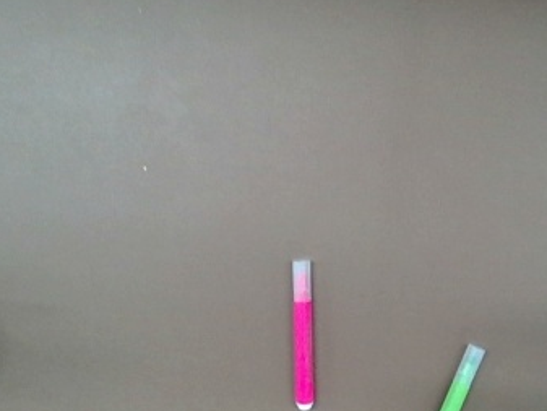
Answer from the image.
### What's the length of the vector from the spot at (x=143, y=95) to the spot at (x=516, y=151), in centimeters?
It's about 32.7 centimeters.

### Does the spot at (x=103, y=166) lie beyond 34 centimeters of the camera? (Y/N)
Y.

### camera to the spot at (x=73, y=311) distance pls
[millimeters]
588 millimeters, roughly.

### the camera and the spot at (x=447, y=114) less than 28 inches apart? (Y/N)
Y.

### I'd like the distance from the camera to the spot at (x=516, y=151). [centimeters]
Roughly 51.9 centimeters.

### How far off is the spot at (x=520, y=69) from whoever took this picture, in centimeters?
It's about 51.8 centimeters away.

